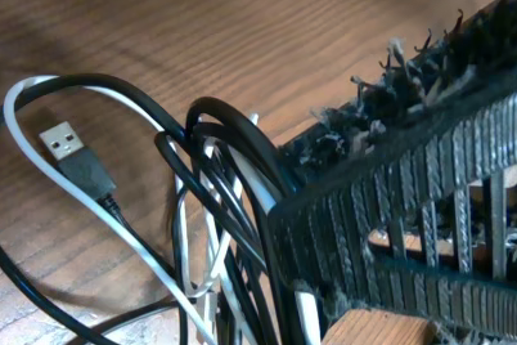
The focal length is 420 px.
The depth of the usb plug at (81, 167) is 17.5 centimeters.
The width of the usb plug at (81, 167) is 1.5 centimeters.
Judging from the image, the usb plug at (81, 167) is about 3.5 centimeters long.
